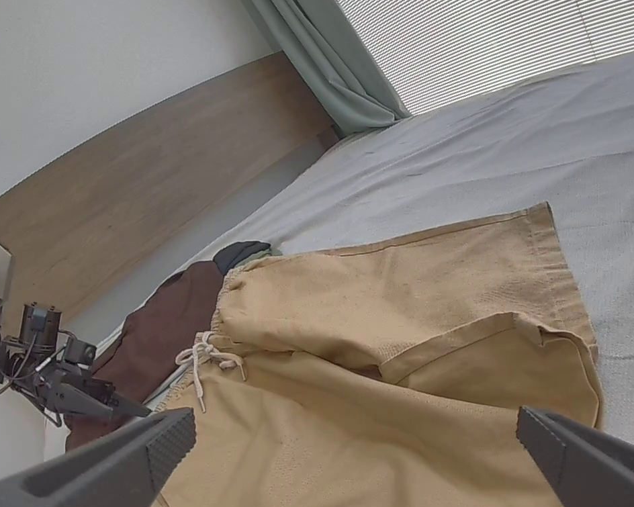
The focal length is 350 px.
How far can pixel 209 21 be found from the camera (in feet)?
3.94

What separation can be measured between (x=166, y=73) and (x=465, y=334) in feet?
4.22

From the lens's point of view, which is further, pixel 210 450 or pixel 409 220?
pixel 409 220

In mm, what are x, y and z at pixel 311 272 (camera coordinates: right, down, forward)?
(-8, 25, 471)

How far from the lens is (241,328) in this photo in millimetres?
388

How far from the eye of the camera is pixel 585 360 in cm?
14.4

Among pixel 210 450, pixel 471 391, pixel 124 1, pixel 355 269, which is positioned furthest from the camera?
pixel 124 1

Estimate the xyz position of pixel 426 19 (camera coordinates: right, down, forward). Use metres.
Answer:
(0.364, -0.805, 1.011)

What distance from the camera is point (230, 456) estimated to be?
30.0 centimetres

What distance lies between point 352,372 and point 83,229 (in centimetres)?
95.1

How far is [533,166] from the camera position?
0.42 m

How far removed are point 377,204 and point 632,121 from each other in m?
0.44

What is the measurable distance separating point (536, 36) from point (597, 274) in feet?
3.40

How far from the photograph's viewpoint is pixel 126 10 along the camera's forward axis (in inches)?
39.58

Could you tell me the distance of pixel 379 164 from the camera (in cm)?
81.9

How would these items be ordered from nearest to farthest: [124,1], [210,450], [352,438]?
[352,438] < [210,450] < [124,1]

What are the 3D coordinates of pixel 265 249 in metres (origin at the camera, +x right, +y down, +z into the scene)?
(-0.099, -0.008, 0.671)

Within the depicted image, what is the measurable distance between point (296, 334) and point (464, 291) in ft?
0.51

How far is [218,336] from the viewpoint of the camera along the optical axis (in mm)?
451

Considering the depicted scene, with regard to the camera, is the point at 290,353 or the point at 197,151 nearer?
the point at 290,353

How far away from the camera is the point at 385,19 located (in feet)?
3.58

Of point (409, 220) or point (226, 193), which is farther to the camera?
point (226, 193)

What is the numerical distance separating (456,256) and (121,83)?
1178 mm
